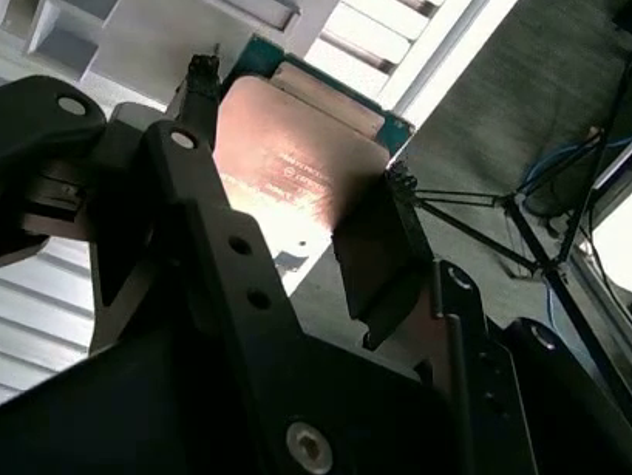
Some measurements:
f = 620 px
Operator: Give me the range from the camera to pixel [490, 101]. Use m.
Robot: Approximately 1.346 m.
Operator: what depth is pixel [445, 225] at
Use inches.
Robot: Approximately 61.5 in.
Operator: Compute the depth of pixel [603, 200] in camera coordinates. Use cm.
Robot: Approximately 136.4 cm.
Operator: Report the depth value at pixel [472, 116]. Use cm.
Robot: Approximately 136.5 cm.
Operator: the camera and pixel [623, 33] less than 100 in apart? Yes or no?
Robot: Yes.
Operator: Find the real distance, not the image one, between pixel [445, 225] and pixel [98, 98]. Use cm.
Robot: Approximately 128.4 cm.
